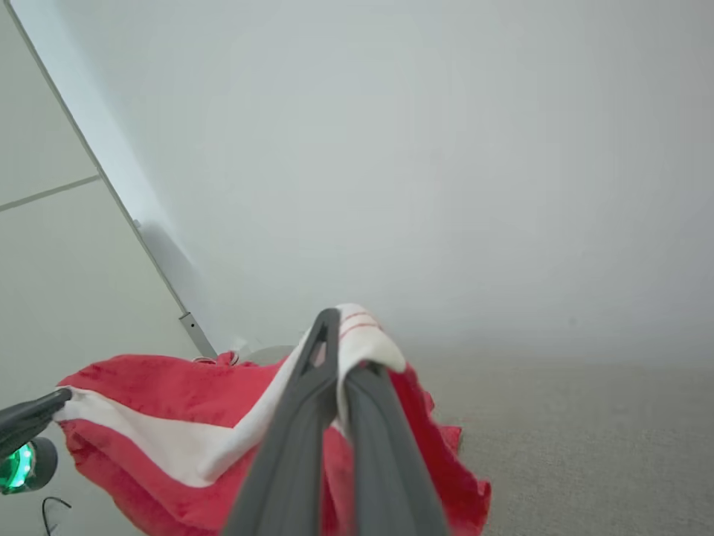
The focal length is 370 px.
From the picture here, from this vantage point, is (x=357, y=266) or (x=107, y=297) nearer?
(x=357, y=266)

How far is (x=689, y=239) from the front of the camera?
1.582 feet

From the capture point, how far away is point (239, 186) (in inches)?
37.09

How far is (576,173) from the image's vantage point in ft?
1.70

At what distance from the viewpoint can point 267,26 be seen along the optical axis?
2.187ft

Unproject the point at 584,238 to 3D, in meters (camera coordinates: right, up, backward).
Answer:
(0.341, 0.044, -0.555)

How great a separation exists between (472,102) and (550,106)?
4.15 inches

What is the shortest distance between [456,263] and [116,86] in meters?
1.09

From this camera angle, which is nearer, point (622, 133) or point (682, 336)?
point (622, 133)

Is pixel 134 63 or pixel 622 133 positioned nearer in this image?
pixel 622 133

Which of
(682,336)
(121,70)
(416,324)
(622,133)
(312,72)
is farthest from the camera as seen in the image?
(121,70)

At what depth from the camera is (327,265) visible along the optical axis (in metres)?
0.91

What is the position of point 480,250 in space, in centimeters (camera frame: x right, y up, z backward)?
(22.0, 3.0, -65.7)

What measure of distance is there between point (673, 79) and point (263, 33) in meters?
0.64

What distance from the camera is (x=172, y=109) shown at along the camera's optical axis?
938 mm

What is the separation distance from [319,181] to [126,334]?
0.78 metres

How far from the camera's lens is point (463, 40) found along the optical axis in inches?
20.11

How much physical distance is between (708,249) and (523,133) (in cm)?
28.2

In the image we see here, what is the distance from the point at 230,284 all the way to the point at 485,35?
993 millimetres

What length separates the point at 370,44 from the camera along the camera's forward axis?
0.58m

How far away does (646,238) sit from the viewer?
1.673 feet

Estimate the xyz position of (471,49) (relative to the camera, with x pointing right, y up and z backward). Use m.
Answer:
(0.160, 0.306, -0.512)

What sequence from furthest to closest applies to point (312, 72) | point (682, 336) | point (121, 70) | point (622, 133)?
point (121, 70) → point (312, 72) → point (682, 336) → point (622, 133)
